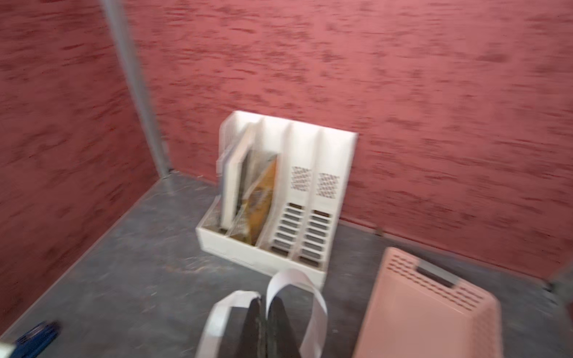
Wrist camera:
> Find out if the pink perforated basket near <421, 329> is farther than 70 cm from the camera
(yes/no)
No
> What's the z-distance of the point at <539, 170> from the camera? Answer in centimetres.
Its depth is about 54.8 cm.
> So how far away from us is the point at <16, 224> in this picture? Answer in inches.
Roughly 19.4 in from the viewpoint.
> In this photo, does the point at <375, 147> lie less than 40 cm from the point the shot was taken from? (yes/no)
No
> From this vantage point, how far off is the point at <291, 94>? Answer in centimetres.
It's roughly 59.9 cm from the lens.
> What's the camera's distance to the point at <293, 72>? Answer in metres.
Roughly 0.566 m from the viewpoint.
